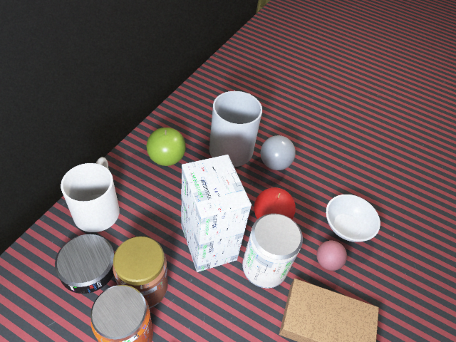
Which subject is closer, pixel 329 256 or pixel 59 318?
pixel 59 318

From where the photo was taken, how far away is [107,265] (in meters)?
0.584

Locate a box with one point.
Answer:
[213,211]

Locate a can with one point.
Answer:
(271, 250)

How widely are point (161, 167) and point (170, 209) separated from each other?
9.6 cm

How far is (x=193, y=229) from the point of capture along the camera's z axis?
57.1cm

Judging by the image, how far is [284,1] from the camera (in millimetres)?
1185

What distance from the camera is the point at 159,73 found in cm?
124.2

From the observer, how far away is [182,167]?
0.544 metres

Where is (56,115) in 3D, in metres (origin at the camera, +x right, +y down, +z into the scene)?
(-0.398, -0.128, 0.916)

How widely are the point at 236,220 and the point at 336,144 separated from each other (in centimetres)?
38.9

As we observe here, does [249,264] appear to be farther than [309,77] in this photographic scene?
No

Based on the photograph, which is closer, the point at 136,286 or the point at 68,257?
the point at 136,286

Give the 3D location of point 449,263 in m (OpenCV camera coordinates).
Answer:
(0.382, 0.159, 0.682)

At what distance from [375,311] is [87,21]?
2.642 feet

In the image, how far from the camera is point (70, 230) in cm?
65.1

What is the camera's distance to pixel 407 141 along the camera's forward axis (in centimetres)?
86.0

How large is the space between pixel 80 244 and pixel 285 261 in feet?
1.014

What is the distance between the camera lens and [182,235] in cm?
66.6
